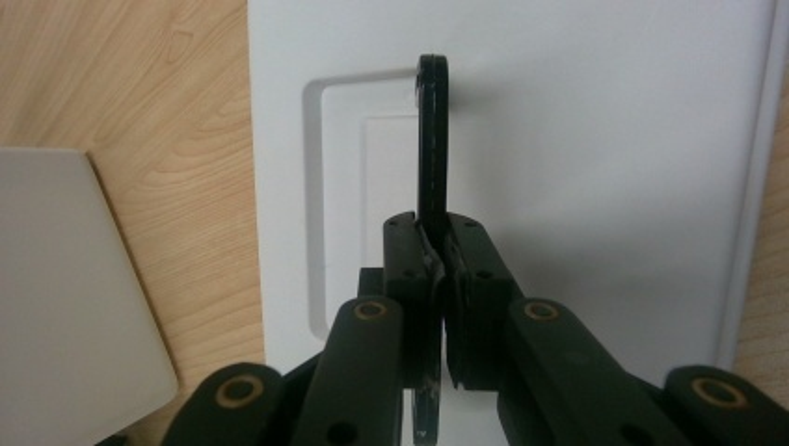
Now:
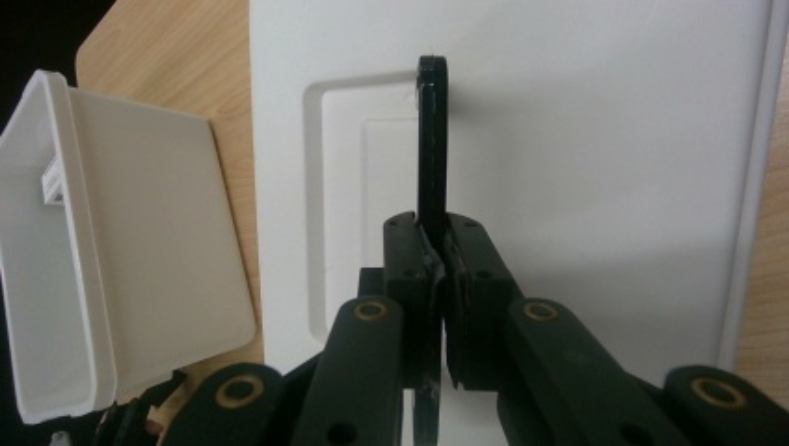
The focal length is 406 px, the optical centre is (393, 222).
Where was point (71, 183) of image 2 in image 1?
out of view
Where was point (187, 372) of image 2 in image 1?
[124, 435]
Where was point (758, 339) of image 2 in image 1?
[725, 353]
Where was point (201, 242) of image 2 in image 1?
[91, 299]
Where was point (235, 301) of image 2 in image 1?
[146, 359]
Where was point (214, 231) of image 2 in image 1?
[108, 282]
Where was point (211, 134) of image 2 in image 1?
[91, 169]
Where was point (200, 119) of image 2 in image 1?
[73, 154]
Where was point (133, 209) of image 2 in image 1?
out of view
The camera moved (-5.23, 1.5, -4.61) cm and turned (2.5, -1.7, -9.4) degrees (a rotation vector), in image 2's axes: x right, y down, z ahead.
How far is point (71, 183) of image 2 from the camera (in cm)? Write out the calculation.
Same point in image 1: out of view, so can't triangulate
Depth ≈ 26.0 cm
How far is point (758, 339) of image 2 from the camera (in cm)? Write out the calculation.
Same point in image 1: (725, 353)
Lens distortion: small
Corrected for the turn = (725, 353) rotated by (-2.5, 1.7, 9.4) degrees = (723, 432)
Parallax in y = 432 - 339 = 93 px
Pixels from centre = 432 - 222 = 210 px
Depth = (focal length × move down - pixels from centre × move ahead) / parallax = (406 × 1.5 - 210 × (-4.61)) / 93 = (609 - (-968.1)) / 93 = 1577.1 / 93 = 17.0 cm
